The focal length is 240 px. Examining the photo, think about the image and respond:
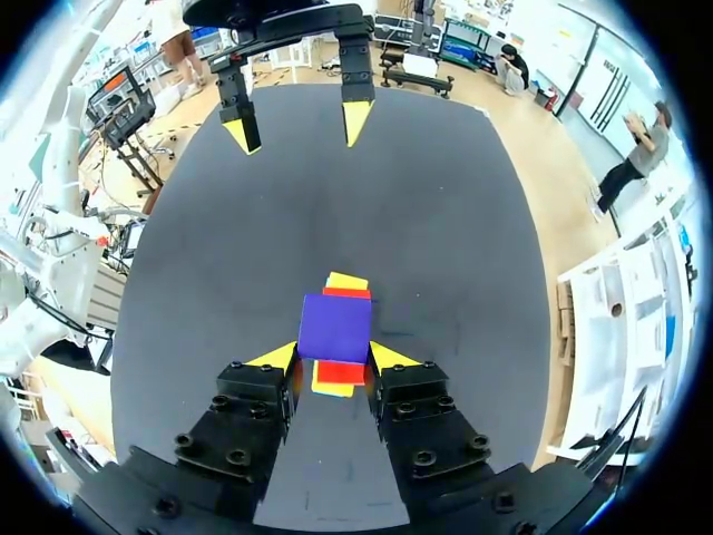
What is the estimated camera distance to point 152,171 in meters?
1.053

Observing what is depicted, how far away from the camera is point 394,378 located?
0.232 ft

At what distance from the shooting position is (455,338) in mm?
248

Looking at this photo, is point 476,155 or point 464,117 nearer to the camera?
point 476,155

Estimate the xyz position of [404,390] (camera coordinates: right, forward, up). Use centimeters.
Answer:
(2.0, 6.5, -4.2)

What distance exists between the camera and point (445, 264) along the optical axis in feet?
0.929

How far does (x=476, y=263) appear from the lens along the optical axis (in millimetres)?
284

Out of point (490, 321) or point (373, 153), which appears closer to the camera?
point (490, 321)

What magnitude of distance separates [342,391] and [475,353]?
187 millimetres

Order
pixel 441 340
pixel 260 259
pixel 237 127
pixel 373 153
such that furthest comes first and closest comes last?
pixel 373 153 > pixel 260 259 > pixel 441 340 > pixel 237 127

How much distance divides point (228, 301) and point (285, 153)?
0.250 m

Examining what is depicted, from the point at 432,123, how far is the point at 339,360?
48.1cm

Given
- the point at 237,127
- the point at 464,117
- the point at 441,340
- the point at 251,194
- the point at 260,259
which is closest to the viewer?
the point at 237,127

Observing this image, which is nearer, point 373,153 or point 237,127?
point 237,127

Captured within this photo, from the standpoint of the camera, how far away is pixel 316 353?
0.307 feet

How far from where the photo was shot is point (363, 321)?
9.9 cm

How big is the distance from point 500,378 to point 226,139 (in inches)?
23.57

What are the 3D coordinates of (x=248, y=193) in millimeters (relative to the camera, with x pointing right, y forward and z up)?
(-138, 324, 99)

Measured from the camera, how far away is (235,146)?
368 mm

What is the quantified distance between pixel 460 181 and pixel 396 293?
0.740 feet

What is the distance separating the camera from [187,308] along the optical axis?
0.847 ft

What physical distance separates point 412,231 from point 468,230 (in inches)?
3.50

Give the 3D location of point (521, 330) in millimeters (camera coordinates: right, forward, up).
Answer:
(251, 246, -99)
